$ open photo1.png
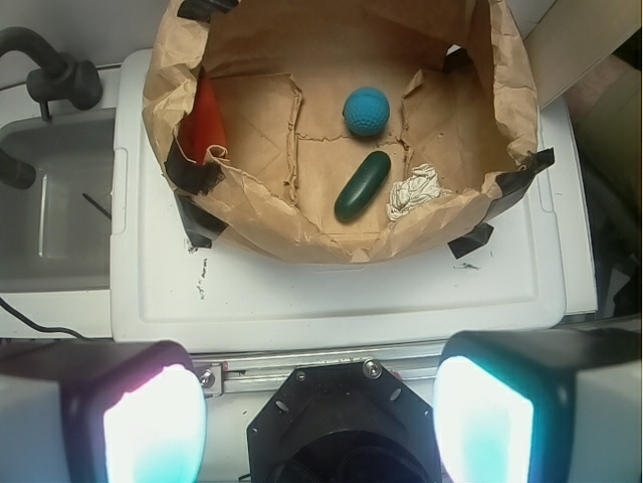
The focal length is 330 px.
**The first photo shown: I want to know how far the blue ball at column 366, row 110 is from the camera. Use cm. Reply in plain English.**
The camera sees the blue ball at column 366, row 110 at a depth of 28.0cm.

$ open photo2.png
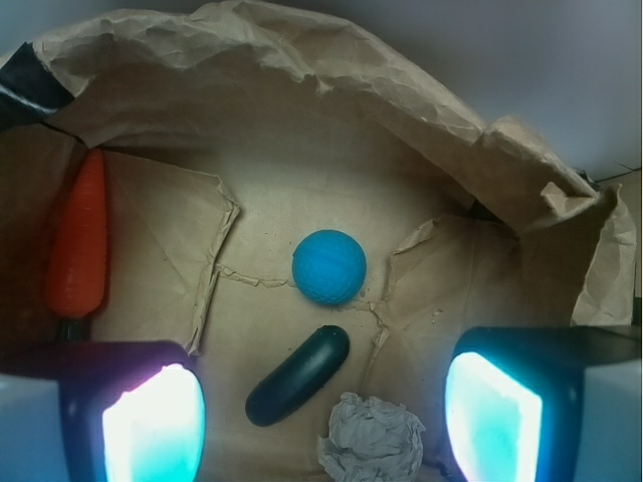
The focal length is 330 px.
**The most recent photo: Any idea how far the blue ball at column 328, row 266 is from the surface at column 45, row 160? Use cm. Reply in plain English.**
The straight-line distance between the blue ball at column 328, row 266 and the surface at column 45, row 160 is 15.4cm.

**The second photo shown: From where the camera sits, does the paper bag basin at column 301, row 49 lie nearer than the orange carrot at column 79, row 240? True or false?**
True

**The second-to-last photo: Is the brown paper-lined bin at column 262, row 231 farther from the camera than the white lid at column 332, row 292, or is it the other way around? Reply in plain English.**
Checking the brown paper-lined bin at column 262, row 231 against the white lid at column 332, row 292, the farther from the camera turns out to be the white lid.

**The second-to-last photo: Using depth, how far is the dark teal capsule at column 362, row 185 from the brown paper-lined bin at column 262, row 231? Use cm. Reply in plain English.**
The dark teal capsule at column 362, row 185 and the brown paper-lined bin at column 262, row 231 sit about 13.8cm from each other.

